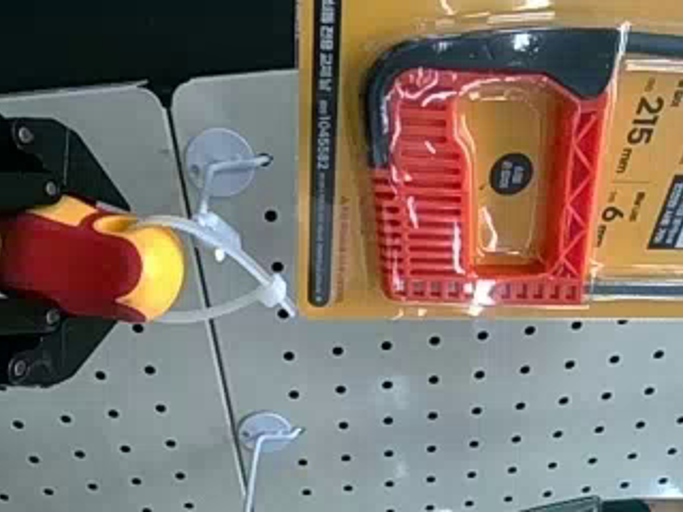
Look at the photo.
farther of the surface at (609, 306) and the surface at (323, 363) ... The surface at (323, 363)
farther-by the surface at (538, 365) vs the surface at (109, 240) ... 0.183 m
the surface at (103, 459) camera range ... 0.288 m
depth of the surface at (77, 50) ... 0.215 m
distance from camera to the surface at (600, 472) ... 0.342 m
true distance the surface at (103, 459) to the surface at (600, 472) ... 0.346 m
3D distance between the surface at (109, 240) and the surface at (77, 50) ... 0.155 m
